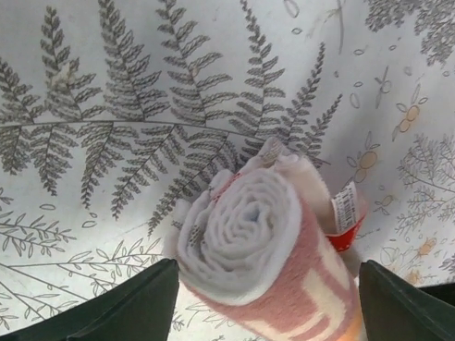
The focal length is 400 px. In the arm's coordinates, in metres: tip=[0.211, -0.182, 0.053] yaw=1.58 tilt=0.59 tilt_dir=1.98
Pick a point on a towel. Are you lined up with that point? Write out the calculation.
Towel: at (257, 235)
Going straight down, the gripper lands at: (267, 268)
Error right in the picture ≈ -0.003 m
Error up in the picture ≈ 0.017 m
Picture right, in the arm's axes = (cos(yaw), sin(yaw)) = (cos(1.58), sin(1.58)) = (-0.009, 1.000)
Picture up, in the arm's axes = (-sin(yaw), cos(yaw)) = (-1.000, -0.009)
Move = error right · picture right + error up · picture up = -0.003 · (-0.009, 1.000) + 0.017 · (-1.000, -0.009) = (-0.017, -0.003) m
New position = tip + move = (0.211, -0.182) + (-0.017, -0.003) = (0.194, -0.185) m
Distance to move = √((-0.017)² + (-0.003)²) = 0.017 m
Lined up (within 0.02 m)? 0.017 < 0.02, so yes
